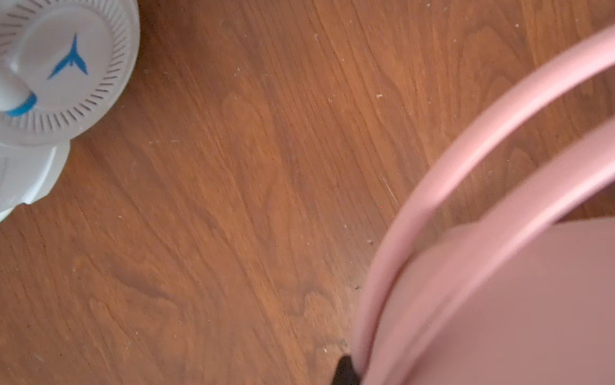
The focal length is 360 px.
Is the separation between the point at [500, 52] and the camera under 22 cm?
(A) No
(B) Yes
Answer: B
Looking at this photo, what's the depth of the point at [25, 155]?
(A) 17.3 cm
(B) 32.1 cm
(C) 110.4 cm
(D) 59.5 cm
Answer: A
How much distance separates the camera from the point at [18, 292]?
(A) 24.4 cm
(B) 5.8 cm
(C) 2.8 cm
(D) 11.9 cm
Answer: A
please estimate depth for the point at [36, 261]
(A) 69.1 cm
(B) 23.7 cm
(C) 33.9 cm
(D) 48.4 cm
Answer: B
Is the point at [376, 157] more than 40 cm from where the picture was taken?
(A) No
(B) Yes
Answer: A
